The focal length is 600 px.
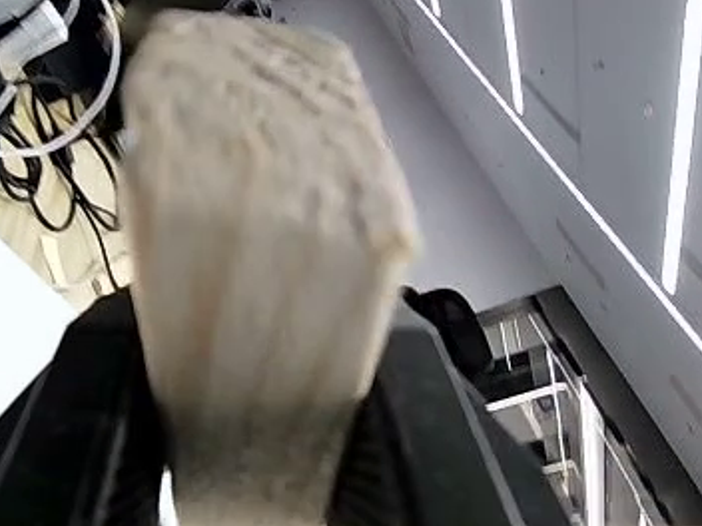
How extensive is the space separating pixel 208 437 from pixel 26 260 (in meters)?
0.46

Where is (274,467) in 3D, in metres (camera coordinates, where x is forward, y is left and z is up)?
(0.069, 0.009, -0.024)

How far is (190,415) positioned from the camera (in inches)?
2.49

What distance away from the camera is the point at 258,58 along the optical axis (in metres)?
0.06

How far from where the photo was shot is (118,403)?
0.194ft

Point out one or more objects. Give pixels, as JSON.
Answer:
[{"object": "wooden bar", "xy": [254, 222]}]

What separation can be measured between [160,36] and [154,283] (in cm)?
2.7

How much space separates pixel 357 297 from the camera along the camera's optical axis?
0.06 meters

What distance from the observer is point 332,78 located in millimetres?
64

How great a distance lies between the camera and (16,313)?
0.40 meters

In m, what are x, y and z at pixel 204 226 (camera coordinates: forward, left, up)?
(0.052, 0.013, 0.003)

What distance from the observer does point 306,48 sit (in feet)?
0.22

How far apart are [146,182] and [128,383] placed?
24 millimetres

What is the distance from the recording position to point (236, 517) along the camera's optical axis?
3.00 inches
